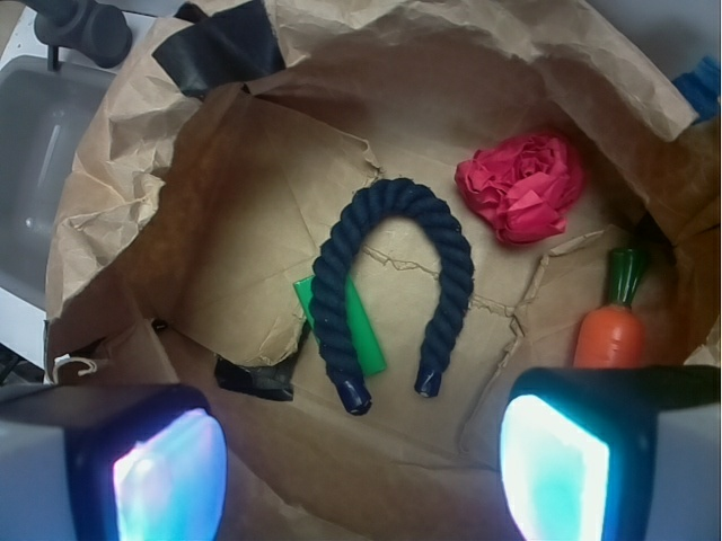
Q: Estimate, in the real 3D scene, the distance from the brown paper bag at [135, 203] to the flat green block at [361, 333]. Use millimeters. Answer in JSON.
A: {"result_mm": 122}
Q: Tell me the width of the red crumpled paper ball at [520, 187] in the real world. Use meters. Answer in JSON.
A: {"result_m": 0.058}
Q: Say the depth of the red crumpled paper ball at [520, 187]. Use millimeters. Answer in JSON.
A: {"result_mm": 157}
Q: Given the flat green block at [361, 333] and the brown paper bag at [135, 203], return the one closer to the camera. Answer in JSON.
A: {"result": "brown paper bag"}
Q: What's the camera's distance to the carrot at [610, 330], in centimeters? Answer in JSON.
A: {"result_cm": 17.9}
